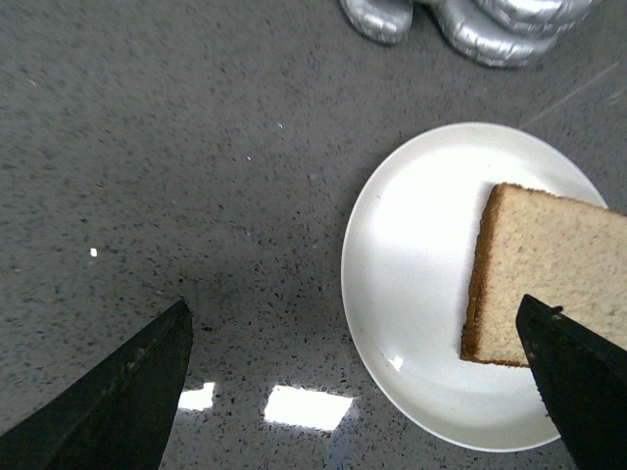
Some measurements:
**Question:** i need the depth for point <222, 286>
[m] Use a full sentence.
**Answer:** The distance from the camera to point <222, 286> is 0.208 metres.

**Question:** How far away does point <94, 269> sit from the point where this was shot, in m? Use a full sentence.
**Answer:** The distance between the lens and point <94, 269> is 0.196 metres.

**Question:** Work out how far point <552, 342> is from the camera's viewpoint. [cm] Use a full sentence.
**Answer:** The distance from the camera to point <552, 342> is 8.7 centimetres.

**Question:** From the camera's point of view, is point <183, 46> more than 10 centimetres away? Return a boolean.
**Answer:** True

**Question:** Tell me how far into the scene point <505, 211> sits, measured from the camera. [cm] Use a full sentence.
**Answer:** Point <505, 211> has a depth from the camera of 23.4 centimetres.

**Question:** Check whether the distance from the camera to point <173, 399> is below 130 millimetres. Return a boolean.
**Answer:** True

